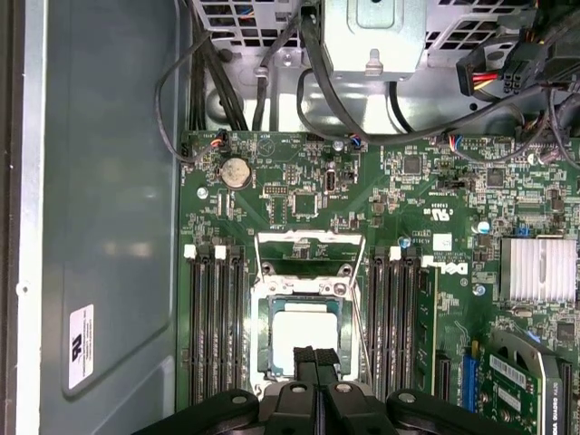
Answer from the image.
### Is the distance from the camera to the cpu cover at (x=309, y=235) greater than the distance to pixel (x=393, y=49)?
Yes

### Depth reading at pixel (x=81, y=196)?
14.1 cm

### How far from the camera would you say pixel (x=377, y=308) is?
24.7 cm

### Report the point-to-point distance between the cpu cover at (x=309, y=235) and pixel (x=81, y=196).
14.6 cm

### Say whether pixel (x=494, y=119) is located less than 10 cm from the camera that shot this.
No

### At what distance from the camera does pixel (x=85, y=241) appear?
14.5 cm

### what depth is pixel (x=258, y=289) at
24.9 cm

